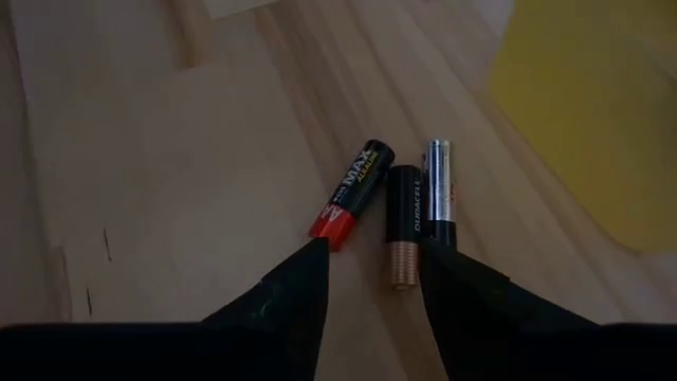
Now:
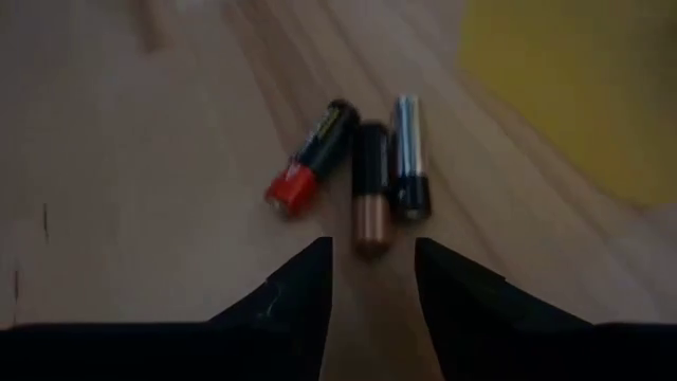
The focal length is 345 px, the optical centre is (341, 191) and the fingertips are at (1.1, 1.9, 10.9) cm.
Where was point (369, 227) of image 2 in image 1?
[402, 270]
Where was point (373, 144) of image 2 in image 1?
[407, 187]
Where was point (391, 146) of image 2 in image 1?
[423, 190]
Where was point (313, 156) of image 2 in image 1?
[352, 200]
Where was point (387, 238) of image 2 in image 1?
[417, 280]
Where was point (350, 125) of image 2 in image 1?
[385, 164]
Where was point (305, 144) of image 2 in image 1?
[344, 189]
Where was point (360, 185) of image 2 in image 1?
[393, 229]
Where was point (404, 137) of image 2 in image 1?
[435, 181]
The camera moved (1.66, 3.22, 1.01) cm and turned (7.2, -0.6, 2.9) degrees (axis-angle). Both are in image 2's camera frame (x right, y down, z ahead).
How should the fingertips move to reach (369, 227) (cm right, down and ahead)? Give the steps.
Match in image 1: (402, 270)
Lens distortion: small
Corrected for the turn = (402, 270) rotated by (-7.2, 0.6, -2.9) degrees = (413, 314)
Shift in y = 314 - 227 = 87 px
Pixels from centre = 314 - 191 = 123 px
Depth = (focal length × move down - pixels from centre × move ahead) / shift = (345 × 3.22 - 123 × 1.01) / 87 = (1110.9 - 124.23) / 87 = 986.67 / 87 = 11.3 cm
Right of the camera = (x - centre x) × depth / focal length = (369 - 341) × 11.3 / 345 = 0.9 cm
Down from the camera = (y - centre y) × depth / focal length = (227 - 191) × 11.3 / 345 = 1.2 cm
Offset = (right, down, depth) - fingertips = (0.9, 1.2, 11.3) - (1.1, 1.9, 10.9) = (-0.2, -0.7, 0.4) cm
If I closed now, would that point be between the fingertips? maybe
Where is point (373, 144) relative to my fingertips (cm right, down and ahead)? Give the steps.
Match in image 1: (407, 187)
Lens distortion: small
Corrected for the turn = (407, 187) rotated by (-7.2, 0.6, -2.9) degrees = (412, 227)
Shift in y = 227 - 144 = 83 px
Pixels from centre = 227 - 191 = 36 px
Depth = (focal length × move down - pixels from centre × move ahead) / shift = (345 × 3.22 - 36 × 1.01) / 83 = (1110.9 - 36.36) / 83 = 1074.54 / 83 = 12.9 cm
Right of the camera = (x - centre x) × depth / focal length = (373 - 341) × 12.9 / 345 = 1.2 cm
Down from the camera = (y - centre y) × depth / focal length = (144 - 191) × 12.9 / 345 = -1.8 cm
Offset = (right, down, depth) - fingertips = (1.2, -1.8, 12.9) - (1.1, 1.9, 10.9) = (0.1, -3.7, 2.0) cm
If I closed now, would that point be between the fingertips? no
